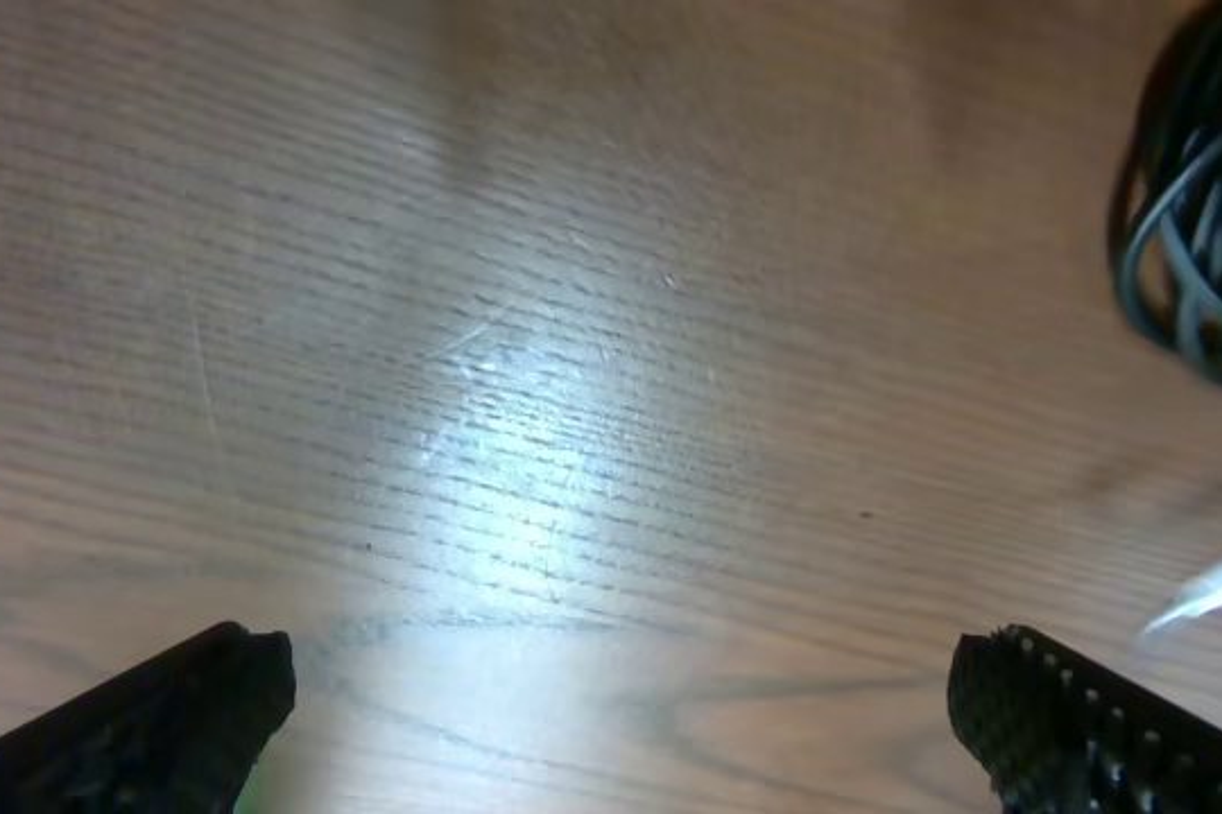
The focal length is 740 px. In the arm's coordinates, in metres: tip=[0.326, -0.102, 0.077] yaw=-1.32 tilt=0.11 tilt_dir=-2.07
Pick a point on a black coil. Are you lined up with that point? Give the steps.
Black coil: at (1220, 179)
Spot straight below the gripper: (594, 362)
Offset right in the picture ≈ 0.120 m
Offset up in the picture ≈ 0.046 m
Picture right, in the arm's axes = (cos(yaw), sin(yaw)) = (cos(-1.32), sin(-1.32)) = (0.248, -0.969)
Picture up, in the arm's axes = (-sin(yaw), cos(yaw)) = (0.969, 0.248)
Move = offset right · picture right + offset up · picture up = 0.120 · (0.248, -0.969) + 0.046 · (0.969, 0.248) = (0.074, -0.105) m
Target = tip + move = (0.326, -0.102) + (0.074, -0.105) = (0.400, -0.207) m
Length of the move = √(0.074² + (-0.105)²) = 0.128 m
Lined up (within 0.02 m)? 0.128 ≥ 0.02, so no
